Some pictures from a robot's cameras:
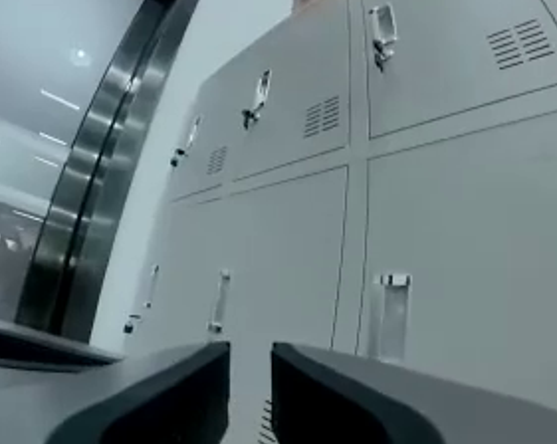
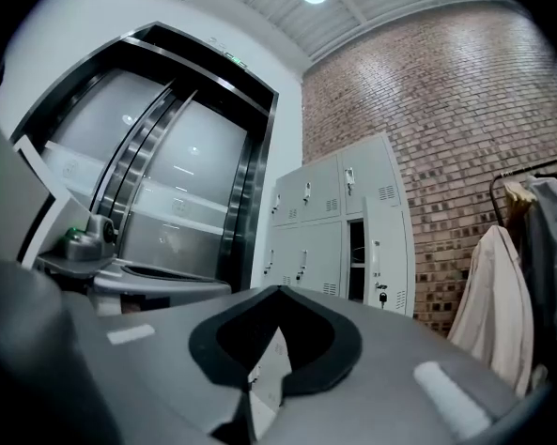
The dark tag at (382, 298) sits 338 mm from the camera.
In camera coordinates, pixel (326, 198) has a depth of 789 mm.
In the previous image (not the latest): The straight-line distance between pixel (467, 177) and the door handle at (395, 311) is 154 mm.
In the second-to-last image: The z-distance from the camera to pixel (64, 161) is 791 mm.
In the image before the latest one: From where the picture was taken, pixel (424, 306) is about 274 mm away.
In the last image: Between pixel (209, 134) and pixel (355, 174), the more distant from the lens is pixel (209, 134).
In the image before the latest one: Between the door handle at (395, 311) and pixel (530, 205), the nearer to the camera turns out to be pixel (530, 205).
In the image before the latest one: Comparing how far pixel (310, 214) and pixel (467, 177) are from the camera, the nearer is pixel (467, 177).
